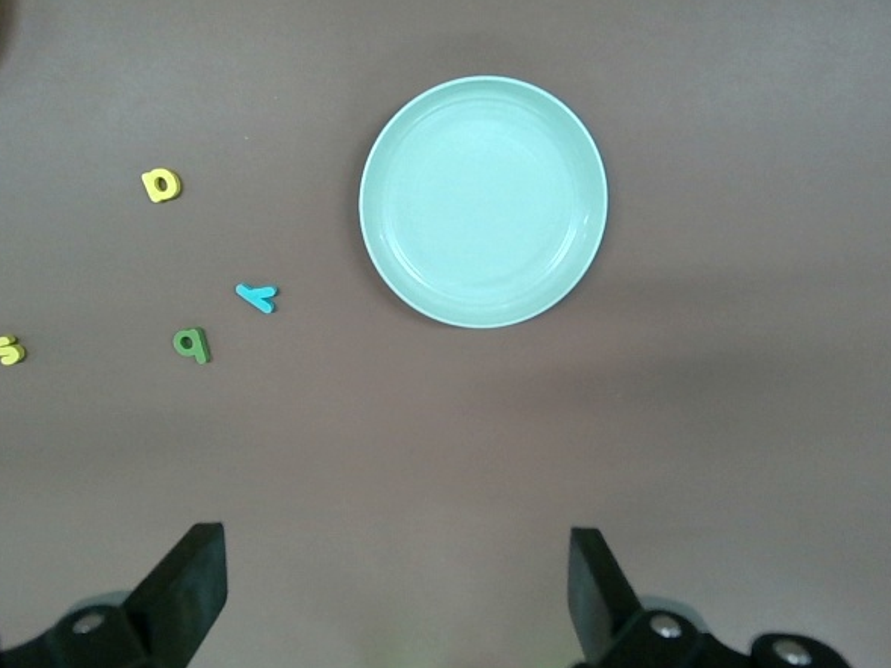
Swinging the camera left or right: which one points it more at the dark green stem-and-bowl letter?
left

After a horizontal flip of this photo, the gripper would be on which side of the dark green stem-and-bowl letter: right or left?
left

